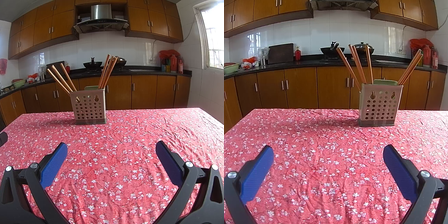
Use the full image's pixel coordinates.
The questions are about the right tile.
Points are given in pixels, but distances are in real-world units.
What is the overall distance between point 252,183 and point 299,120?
0.408 meters

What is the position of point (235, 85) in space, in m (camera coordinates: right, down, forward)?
(-1.354, -0.353, 1.405)

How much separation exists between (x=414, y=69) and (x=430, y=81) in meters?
0.343

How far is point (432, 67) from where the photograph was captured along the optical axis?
1536mm

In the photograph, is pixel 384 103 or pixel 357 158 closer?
pixel 357 158

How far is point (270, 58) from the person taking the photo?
1.744 m

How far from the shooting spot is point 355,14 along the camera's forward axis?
1.621 metres

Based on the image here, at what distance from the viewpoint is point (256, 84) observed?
1424 millimetres

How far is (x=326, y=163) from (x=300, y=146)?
91 millimetres

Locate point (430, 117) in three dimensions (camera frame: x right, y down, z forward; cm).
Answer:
(42.0, 2.7, 48.2)

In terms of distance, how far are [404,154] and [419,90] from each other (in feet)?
5.400

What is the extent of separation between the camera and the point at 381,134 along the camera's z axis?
38.5 cm

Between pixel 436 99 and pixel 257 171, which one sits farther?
pixel 436 99

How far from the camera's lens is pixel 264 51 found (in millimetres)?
1669

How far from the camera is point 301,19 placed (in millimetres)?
1612

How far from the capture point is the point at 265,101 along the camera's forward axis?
59.87 inches

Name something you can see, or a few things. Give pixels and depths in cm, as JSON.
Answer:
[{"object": "beige perforated utensil holder", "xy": [379, 104], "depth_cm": 40.1}, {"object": "black kitchen counter", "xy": [286, 66], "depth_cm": 138.5}, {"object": "red floral cloth", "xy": [307, 141], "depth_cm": 35.3}]
